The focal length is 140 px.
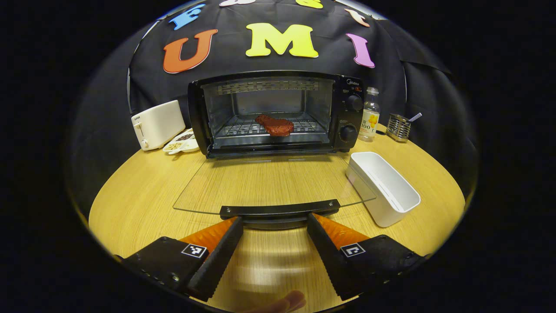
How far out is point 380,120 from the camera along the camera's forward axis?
2.051ft

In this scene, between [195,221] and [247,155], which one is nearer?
[195,221]

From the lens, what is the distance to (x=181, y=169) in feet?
0.859

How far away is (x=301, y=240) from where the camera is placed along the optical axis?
13.4cm

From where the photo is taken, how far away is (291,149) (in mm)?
274

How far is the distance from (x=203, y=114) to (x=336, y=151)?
0.297 m

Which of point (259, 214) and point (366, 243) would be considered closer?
point (366, 243)

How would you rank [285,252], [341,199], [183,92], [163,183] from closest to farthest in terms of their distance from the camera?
[285,252] → [341,199] → [163,183] → [183,92]

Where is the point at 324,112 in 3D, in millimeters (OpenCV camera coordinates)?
(100, -109, 258)

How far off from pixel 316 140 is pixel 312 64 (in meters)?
0.483

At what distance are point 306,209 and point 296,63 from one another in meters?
0.623

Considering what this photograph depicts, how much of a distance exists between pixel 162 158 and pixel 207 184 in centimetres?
23.2

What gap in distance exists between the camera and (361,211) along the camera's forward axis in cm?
15.9

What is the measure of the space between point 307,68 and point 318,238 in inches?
25.95

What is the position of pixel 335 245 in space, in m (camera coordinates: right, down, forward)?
(0.043, 0.071, 0.075)

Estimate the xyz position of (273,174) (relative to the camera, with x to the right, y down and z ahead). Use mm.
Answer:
(-5, 31, 244)

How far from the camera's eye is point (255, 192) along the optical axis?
0.206m

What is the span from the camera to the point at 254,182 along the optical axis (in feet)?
0.748

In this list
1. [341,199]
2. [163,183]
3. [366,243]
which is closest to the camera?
[366,243]

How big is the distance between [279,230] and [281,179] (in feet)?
0.340

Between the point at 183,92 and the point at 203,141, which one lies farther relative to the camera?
the point at 183,92

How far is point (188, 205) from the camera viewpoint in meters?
0.177

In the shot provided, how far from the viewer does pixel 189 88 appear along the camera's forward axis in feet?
0.591
